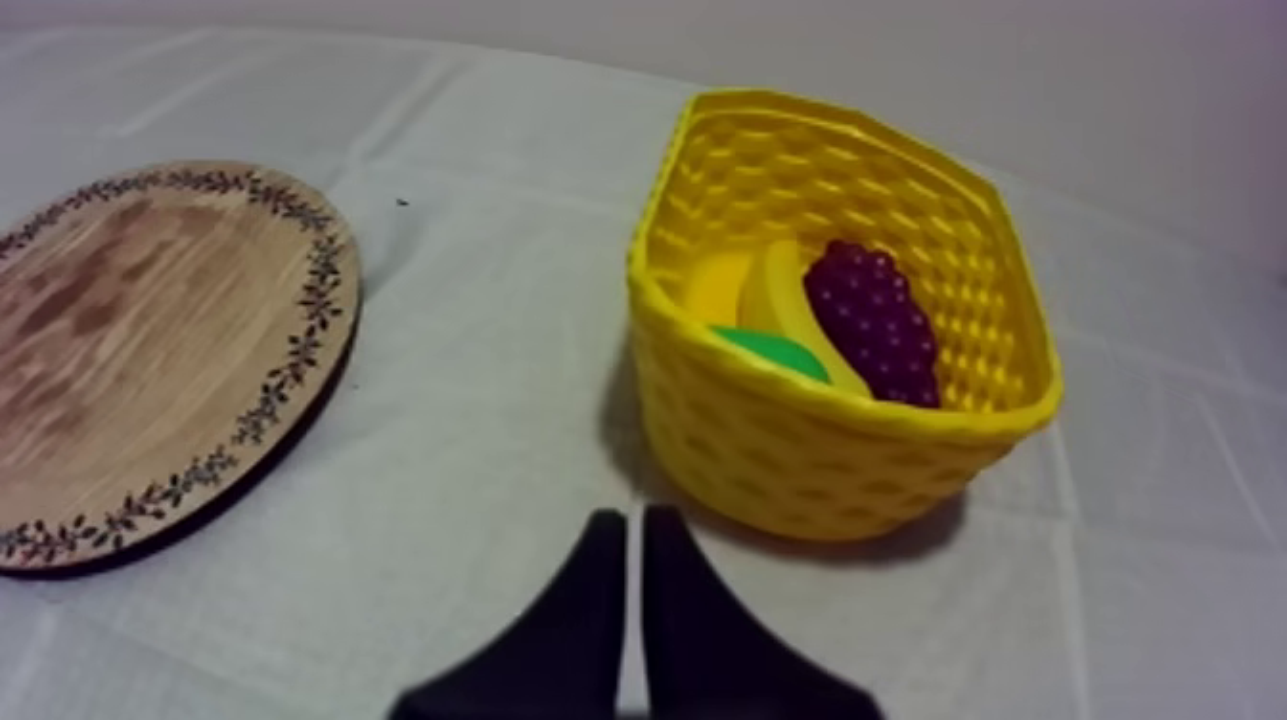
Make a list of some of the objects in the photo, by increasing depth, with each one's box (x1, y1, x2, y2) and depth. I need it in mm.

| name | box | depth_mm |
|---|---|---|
| yellow plastic basket | [628, 90, 1063, 540] | 262 |
| round wooden board | [0, 161, 360, 573] | 331 |
| purple toy grapes | [804, 239, 940, 408] | 375 |

